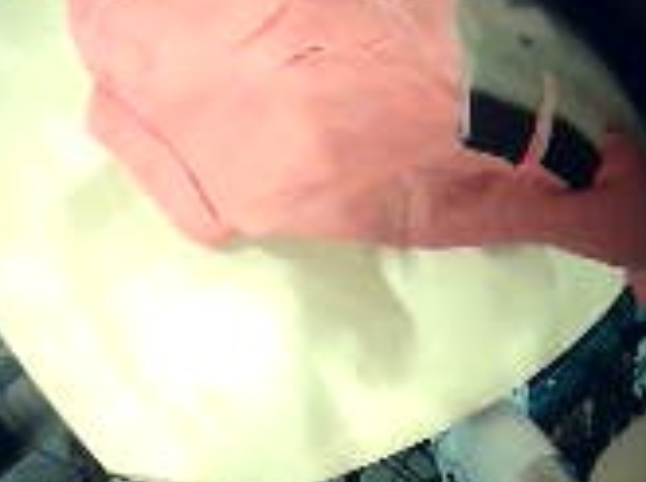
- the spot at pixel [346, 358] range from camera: 25 centimeters
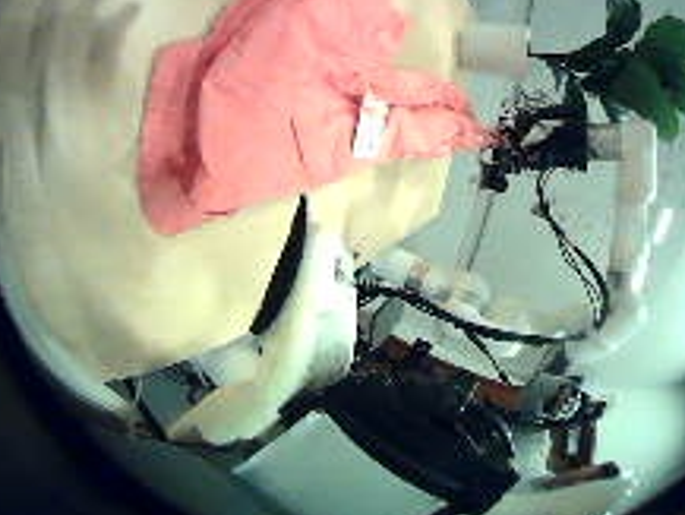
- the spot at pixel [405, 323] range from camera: 183 centimeters
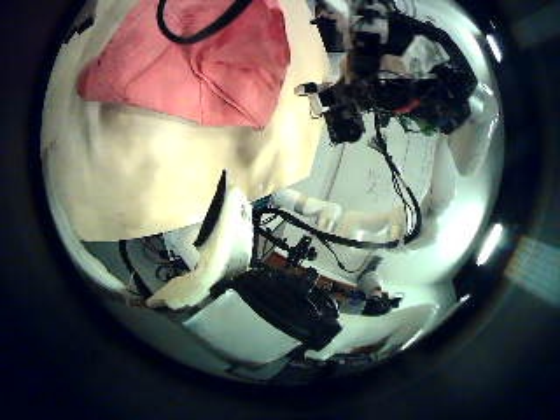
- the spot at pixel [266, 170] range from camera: 43 centimeters
